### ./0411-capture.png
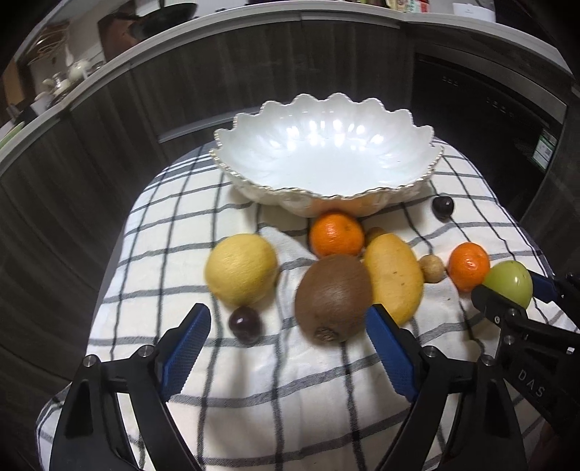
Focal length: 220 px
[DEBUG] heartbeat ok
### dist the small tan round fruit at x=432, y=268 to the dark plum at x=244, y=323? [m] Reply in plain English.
Roughly 0.158 m in a straight line.

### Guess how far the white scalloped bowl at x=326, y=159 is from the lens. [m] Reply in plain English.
The depth is 0.302 m.

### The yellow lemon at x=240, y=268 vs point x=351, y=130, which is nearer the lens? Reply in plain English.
The yellow lemon at x=240, y=268 is closest.

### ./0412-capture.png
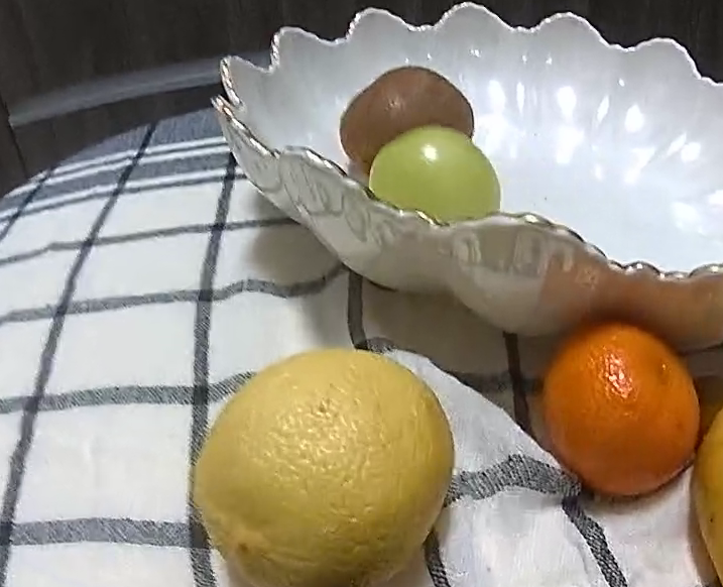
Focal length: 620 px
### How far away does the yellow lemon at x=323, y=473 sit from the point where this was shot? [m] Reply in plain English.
Its depth is about 0.109 m.

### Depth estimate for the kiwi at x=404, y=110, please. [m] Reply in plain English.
0.264 m from the camera.

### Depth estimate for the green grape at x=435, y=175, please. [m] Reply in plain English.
Depth: 0.216 m.

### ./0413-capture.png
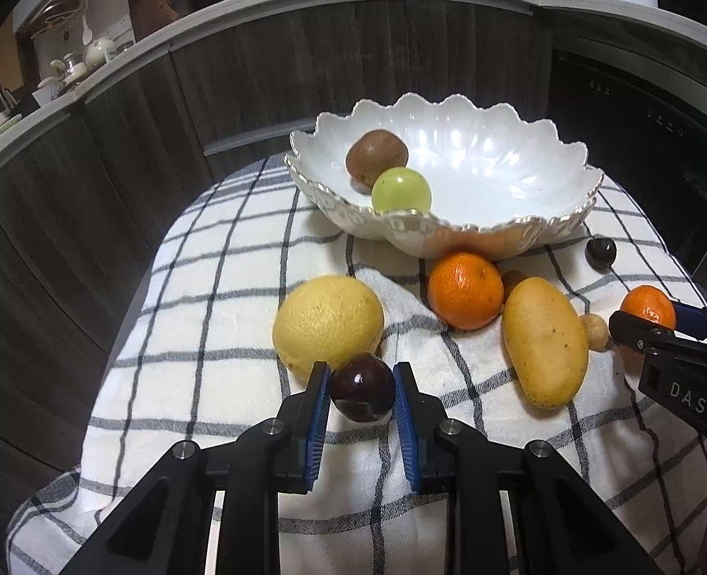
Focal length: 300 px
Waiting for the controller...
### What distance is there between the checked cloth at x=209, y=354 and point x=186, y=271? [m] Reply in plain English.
Around 0.106 m, point to point.

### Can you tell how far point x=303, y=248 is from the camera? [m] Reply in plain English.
Close to 0.248 m.

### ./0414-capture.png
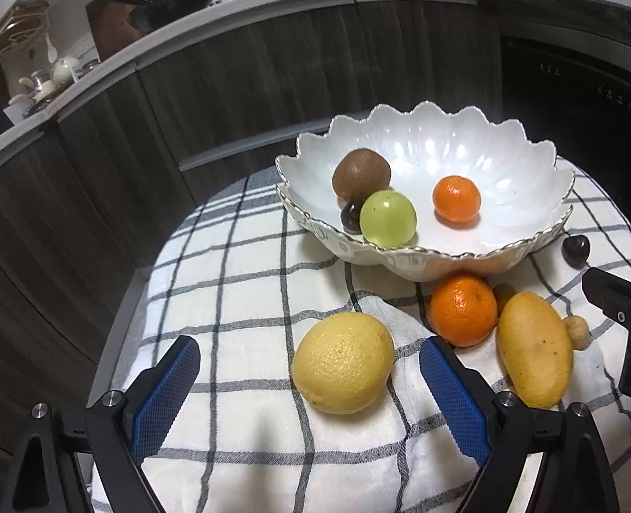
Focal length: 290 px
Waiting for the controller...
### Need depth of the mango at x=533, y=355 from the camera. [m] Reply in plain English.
The depth is 0.124 m.

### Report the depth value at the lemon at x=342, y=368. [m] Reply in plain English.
0.132 m, roughly.

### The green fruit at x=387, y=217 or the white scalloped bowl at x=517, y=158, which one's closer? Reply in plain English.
the green fruit

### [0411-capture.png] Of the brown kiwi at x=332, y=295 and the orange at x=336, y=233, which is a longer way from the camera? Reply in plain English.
It's the orange.

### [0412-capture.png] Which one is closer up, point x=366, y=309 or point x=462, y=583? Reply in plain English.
I'd say point x=462, y=583.

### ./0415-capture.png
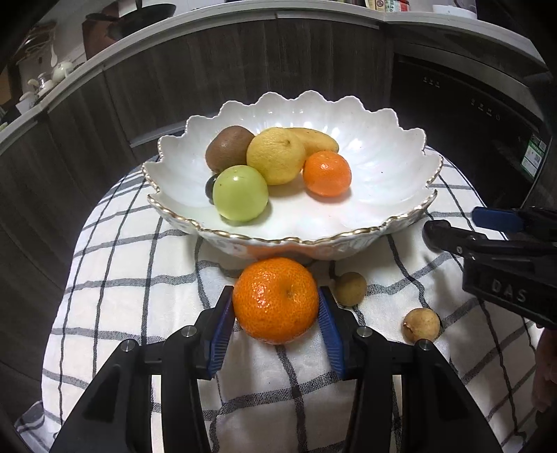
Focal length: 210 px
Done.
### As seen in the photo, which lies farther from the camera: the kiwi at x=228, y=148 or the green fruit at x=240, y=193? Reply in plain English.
My answer is the kiwi.

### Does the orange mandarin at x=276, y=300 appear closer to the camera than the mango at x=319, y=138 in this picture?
Yes

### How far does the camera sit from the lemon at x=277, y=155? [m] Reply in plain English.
0.172 m or so.

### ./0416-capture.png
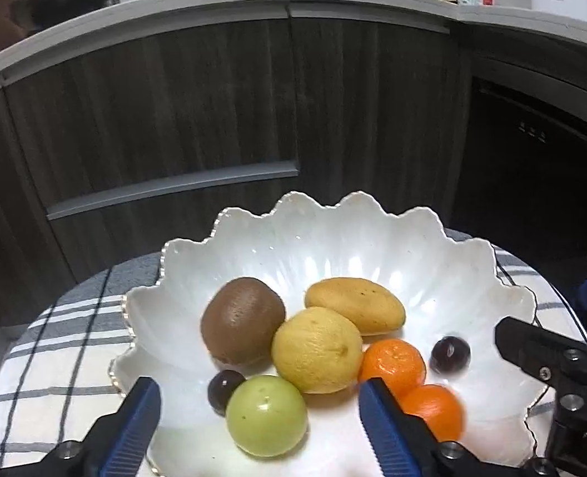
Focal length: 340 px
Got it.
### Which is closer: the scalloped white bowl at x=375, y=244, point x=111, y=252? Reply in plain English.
Going with the scalloped white bowl at x=375, y=244.

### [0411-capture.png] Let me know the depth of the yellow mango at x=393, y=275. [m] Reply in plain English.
I'd estimate 0.150 m.

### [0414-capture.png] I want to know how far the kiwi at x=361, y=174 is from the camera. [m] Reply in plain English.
Looks like 0.267 m.

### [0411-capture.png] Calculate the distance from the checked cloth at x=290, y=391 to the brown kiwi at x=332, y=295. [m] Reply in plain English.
Estimated: 0.077 m.

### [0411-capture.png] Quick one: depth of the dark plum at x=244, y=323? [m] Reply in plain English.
0.151 m.

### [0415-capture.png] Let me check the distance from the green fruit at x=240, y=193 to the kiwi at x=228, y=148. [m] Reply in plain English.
It comes to 0.071 m.

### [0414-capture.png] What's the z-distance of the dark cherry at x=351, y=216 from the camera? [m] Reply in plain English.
It's 0.257 m away.

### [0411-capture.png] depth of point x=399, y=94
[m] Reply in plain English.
0.638 m from the camera.

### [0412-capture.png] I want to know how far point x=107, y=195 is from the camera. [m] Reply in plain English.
Around 0.323 m.

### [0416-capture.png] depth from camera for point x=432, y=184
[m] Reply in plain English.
The camera is 0.825 m from point x=432, y=184.

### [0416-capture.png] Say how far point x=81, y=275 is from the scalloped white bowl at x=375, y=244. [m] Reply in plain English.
Estimated: 0.767 m.

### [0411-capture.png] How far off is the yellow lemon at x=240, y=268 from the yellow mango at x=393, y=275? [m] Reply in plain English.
Roughly 0.110 m.

